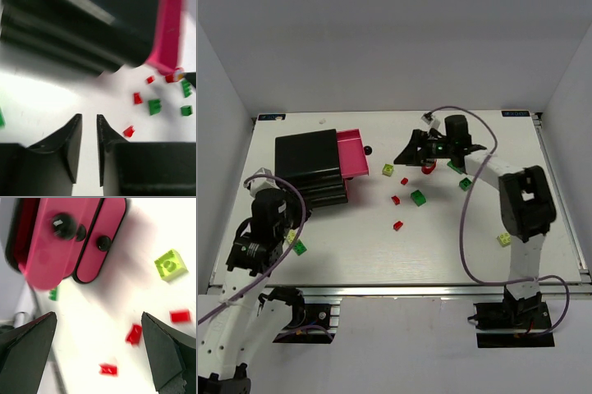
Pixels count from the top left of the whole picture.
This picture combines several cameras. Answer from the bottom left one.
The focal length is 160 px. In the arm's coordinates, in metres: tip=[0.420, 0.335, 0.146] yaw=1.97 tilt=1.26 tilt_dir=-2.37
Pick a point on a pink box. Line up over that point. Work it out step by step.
Pink box: at (48, 251)
Where the gripper would land: (167, 321)
Error right in the image ≈ -0.066 m
Error up in the image ≈ 0.082 m
Image right, in the arm's axes = (cos(yaw), sin(yaw)) = (cos(1.97), sin(1.97)) = (-0.389, 0.921)
Image up, in the arm's axes = (-sin(yaw), cos(yaw)) = (-0.921, -0.389)
Move = error right × image right + error up × image up = -0.066 × (-0.389, 0.921) + 0.082 × (-0.921, -0.389) = (-0.050, -0.093) m
Goal = tip + move = (0.420, 0.335) + (-0.050, -0.093) = (0.370, 0.242) m
Length of the move = √((-0.050)² + (-0.093)²) = 0.106 m
Lined up before the move (within 0.02 m)? 0.106 ≥ 0.02, so no
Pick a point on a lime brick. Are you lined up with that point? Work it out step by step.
Lime brick: at (170, 265)
Where the gripper would land: (167, 321)
Error right in the image ≈ 0.023 m
Error up in the image ≈ 0.073 m
Image right, in the arm's axes = (cos(yaw), sin(yaw)) = (cos(1.97), sin(1.97)) = (-0.389, 0.921)
Image up, in the arm's axes = (-sin(yaw), cos(yaw)) = (-0.921, -0.389)
Move = error right × image right + error up × image up = 0.023 × (-0.389, 0.921) + 0.073 × (-0.921, -0.389) = (-0.076, -0.007) m
Goal = tip + move = (0.420, 0.335) + (-0.076, -0.007) = (0.344, 0.328) m
Length of the move = √((-0.076)² + (-0.007)²) = 0.076 m
Lined up (within 0.02 m)? 0.076 ≥ 0.02, so no
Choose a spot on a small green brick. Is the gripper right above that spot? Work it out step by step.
Small green brick: at (53, 294)
Where the gripper would land: (167, 321)
Error right in the image ≈ -0.390 m
Error up in the image ≈ 0.106 m
Image right, in the arm's axes = (cos(yaw), sin(yaw)) = (cos(1.97), sin(1.97)) = (-0.389, 0.921)
Image up, in the arm's axes = (-sin(yaw), cos(yaw)) = (-0.921, -0.389)
Move = error right × image right + error up × image up = -0.390 × (-0.389, 0.921) + 0.106 × (-0.921, -0.389) = (0.054, -0.400) m
Goal = tip + move = (0.420, 0.335) + (0.054, -0.400) = (0.474, -0.065) m
Length of the move = √(0.054² + (-0.400)²) = 0.404 m
Lined up (within 0.02 m)? 0.404 ≥ 0.02, so no
